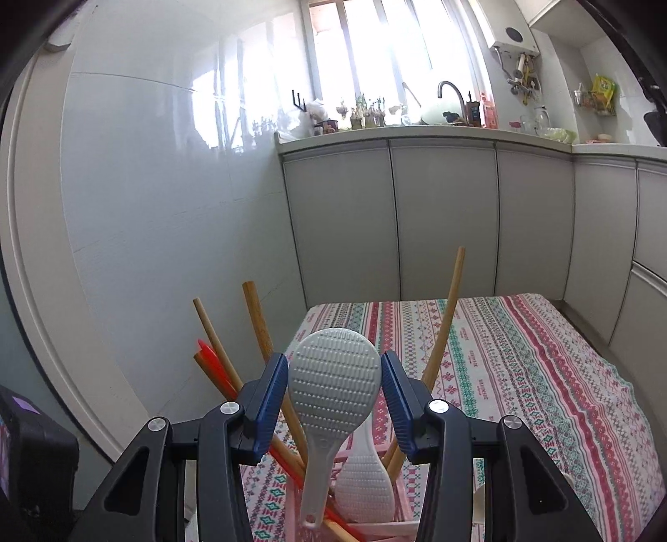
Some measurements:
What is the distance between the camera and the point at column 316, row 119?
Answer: Approximately 123.2cm
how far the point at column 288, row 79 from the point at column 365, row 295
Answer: Approximately 109.2cm
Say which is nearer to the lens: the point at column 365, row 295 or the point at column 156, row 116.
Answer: The point at column 156, row 116
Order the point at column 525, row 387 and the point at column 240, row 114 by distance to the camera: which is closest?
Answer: The point at column 525, row 387
